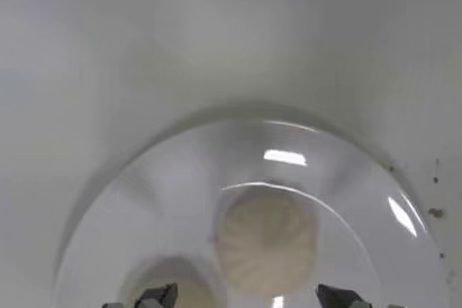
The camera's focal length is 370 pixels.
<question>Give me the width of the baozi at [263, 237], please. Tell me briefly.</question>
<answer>Just about 0.086 meters.</answer>
